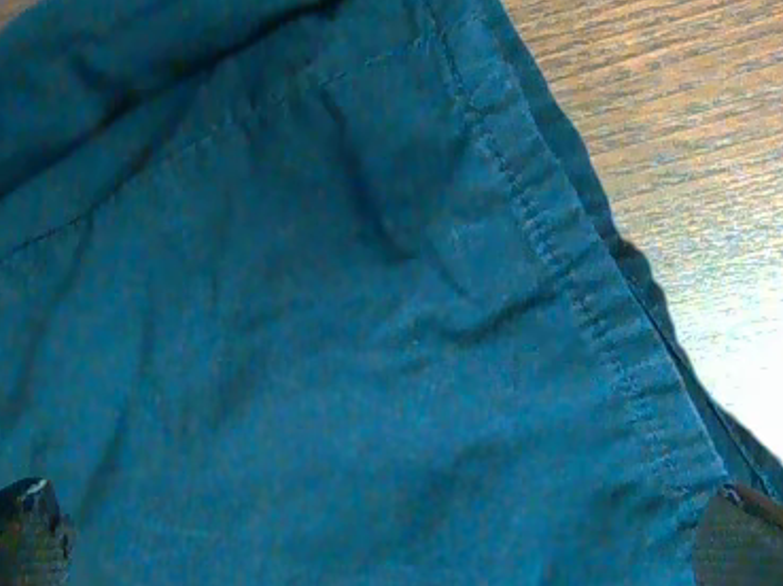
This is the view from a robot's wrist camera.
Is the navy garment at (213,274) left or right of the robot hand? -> Left
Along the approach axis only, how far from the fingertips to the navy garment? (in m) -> 0.084 m
